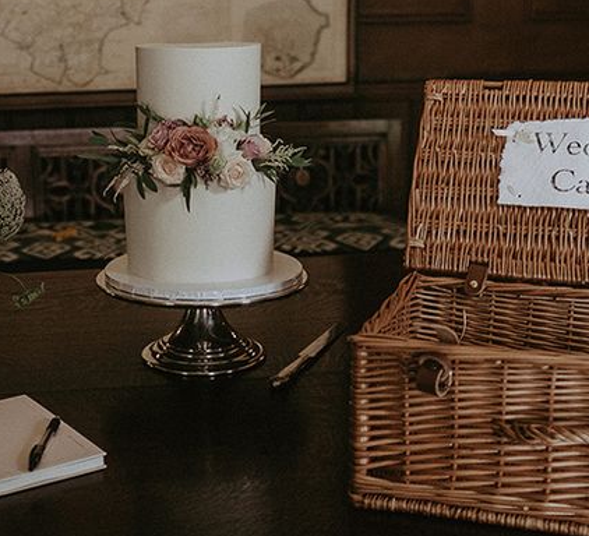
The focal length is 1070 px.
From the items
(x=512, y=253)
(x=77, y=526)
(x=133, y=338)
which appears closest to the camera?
(x=77, y=526)

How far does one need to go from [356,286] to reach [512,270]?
2.51 ft

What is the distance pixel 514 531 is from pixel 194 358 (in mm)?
721

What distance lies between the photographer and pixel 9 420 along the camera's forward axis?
157 cm

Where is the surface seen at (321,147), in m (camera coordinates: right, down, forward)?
(0.11, -0.50, 4.46)

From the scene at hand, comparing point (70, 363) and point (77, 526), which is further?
point (70, 363)

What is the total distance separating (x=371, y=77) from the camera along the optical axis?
4.56 metres

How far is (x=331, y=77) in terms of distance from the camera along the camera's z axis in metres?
4.49

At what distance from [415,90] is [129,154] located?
10.1ft

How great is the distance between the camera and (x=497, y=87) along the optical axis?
64.3 inches

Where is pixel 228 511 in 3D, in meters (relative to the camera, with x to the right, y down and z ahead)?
(-0.08, 0.30, 1.33)

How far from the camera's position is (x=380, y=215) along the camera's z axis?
441cm

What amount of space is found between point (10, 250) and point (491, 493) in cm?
299

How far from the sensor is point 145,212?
1720mm

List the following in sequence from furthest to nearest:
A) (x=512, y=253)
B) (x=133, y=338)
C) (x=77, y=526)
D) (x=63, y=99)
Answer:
(x=63, y=99) > (x=133, y=338) > (x=512, y=253) > (x=77, y=526)

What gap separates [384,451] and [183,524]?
10.1 inches

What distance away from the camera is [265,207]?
1768mm

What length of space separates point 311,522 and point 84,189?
10.7 ft

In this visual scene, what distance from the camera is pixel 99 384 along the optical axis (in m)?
1.76

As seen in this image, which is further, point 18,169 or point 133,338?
point 18,169

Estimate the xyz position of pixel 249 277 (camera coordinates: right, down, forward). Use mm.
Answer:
(-73, 15, 1756)

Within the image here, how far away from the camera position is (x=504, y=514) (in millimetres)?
1240

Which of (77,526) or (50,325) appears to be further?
(50,325)
